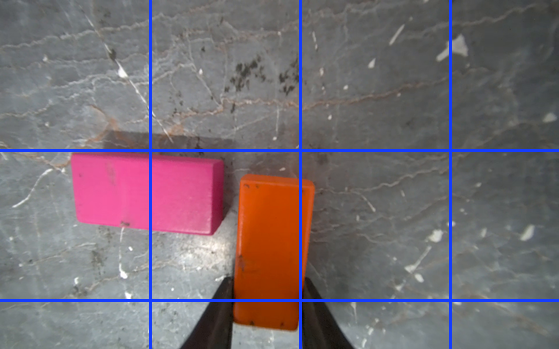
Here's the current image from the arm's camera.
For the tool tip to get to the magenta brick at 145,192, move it 5.1 cm left, 4.7 cm up and 0.5 cm forward.
